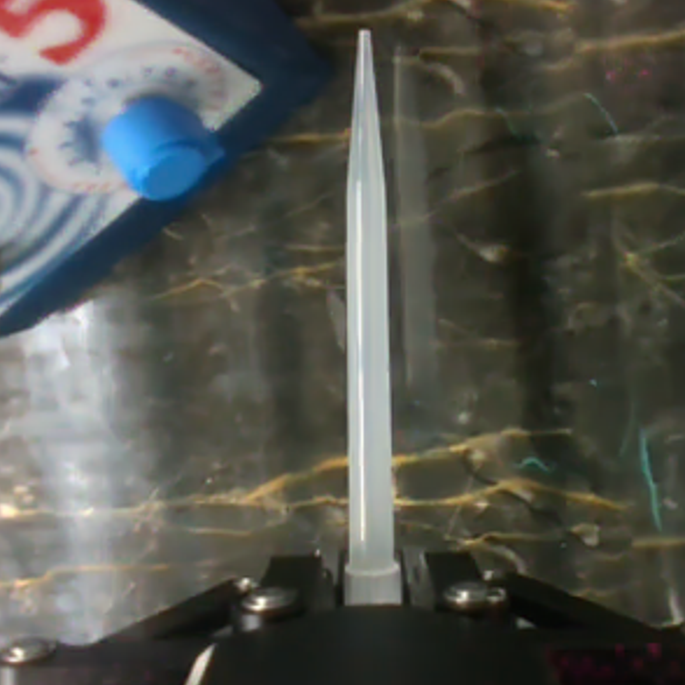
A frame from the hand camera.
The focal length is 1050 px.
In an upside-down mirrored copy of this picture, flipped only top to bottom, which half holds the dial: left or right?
left
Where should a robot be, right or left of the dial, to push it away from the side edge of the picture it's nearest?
left
